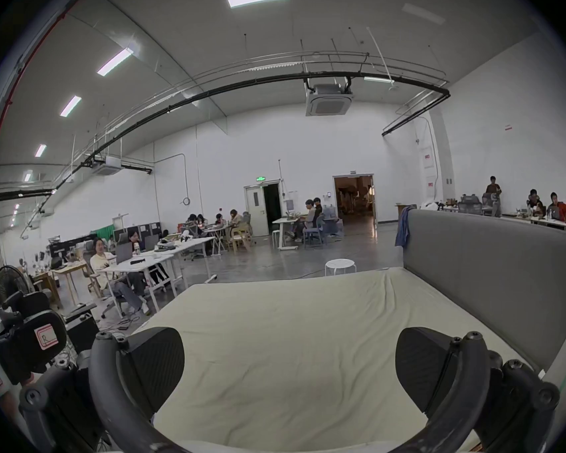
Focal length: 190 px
Q1. Point (x=241, y=216) further away than point (x=223, y=196)?
A1. No

Q2. Which is closer to the camera if you compare point (x=361, y=140) and point (x=214, y=305)?
A2. Point (x=214, y=305)

Q3. From the camera, how far is point (x=282, y=157) in m?
A3. About 7.07 meters

Q4. Depth comparison between point (x=143, y=220) and point (x=249, y=215): which is farther?
A4. Point (x=143, y=220)

Q5. Determine the distance from point (x=249, y=215) to point (x=143, y=220). Give it in m.
A5. About 6.17 meters

Q6. What is the direct line distance between point (x=214, y=305) and point (x=361, y=140) in m?
A6. About 7.70 meters

